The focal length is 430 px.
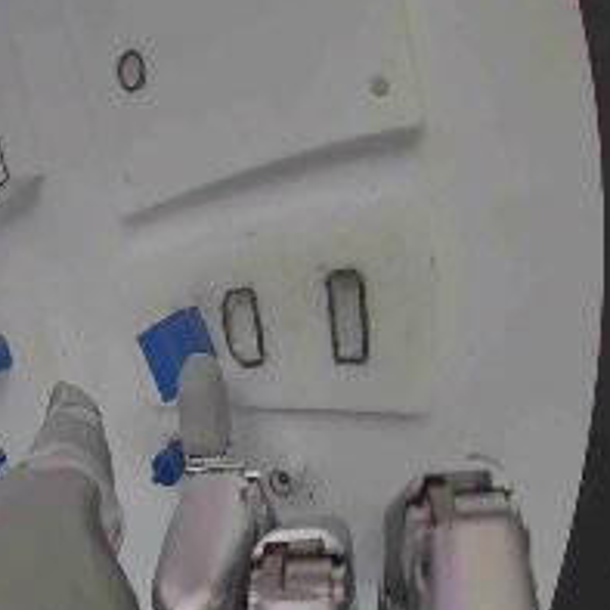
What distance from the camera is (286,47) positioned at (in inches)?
5.03

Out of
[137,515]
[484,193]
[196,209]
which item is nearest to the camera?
[484,193]

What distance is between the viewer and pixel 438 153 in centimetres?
12.8

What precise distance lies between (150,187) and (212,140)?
0.095 ft

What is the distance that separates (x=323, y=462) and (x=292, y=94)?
10.0 centimetres

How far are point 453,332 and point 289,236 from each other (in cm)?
5.5

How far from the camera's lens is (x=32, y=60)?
163mm

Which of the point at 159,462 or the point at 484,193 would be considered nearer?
the point at 484,193

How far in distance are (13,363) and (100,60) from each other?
13.6cm

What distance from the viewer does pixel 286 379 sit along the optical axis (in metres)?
0.15

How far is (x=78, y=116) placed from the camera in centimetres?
16.2

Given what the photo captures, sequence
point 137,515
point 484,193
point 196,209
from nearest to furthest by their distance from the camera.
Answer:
point 484,193 → point 196,209 → point 137,515

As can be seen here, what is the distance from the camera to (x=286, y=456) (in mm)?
159

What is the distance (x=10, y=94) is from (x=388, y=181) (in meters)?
0.16

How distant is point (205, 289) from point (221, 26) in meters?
0.07

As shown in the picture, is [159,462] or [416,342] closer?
[416,342]

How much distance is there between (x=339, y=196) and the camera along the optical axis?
0.14 m

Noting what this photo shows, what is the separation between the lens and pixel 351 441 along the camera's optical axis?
0.15 m

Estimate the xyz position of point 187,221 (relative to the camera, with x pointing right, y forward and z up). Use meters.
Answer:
(-0.042, 0.156, 0.026)

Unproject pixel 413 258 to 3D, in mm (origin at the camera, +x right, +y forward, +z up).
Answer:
(32, 127, 12)

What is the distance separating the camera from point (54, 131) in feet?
0.55

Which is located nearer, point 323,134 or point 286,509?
point 323,134

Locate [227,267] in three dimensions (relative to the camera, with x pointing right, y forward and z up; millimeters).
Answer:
(-26, 146, 10)
